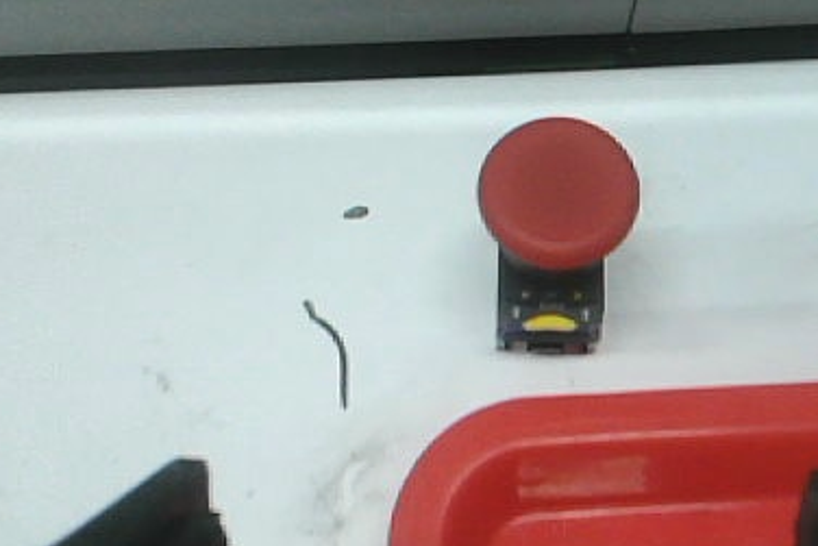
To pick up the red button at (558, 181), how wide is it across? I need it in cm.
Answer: 3.7
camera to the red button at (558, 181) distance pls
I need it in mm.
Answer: 251
